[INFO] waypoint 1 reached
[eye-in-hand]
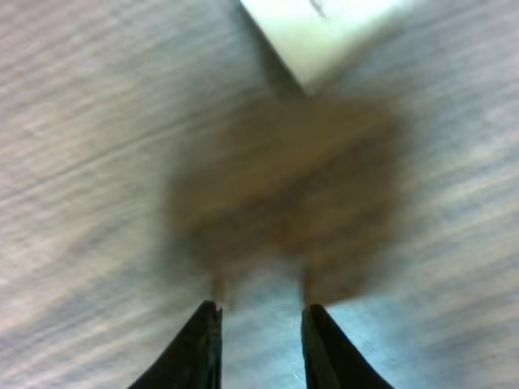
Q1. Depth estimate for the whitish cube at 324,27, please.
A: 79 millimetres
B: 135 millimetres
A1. A: 79 millimetres

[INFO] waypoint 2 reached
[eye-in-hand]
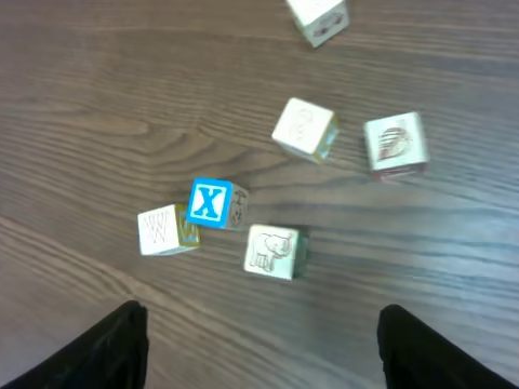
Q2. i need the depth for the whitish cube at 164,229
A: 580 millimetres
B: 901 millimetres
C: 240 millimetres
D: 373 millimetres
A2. C: 240 millimetres

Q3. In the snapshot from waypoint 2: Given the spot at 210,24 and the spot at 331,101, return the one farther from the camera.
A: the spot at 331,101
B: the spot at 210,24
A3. B: the spot at 210,24

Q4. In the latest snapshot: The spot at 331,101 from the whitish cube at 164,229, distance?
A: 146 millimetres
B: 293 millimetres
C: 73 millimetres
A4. A: 146 millimetres

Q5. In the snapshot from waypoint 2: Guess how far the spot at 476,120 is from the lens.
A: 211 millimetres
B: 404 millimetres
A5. A: 211 millimetres

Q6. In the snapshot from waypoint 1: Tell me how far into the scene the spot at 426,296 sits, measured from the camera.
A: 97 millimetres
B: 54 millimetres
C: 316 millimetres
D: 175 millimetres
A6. A: 97 millimetres

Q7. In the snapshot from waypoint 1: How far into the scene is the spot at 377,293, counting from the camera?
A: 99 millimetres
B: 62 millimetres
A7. A: 99 millimetres

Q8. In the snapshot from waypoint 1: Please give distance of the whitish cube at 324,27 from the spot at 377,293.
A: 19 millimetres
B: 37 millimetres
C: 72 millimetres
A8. C: 72 millimetres

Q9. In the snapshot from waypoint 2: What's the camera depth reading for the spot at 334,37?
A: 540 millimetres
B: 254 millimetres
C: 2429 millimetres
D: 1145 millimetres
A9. B: 254 millimetres

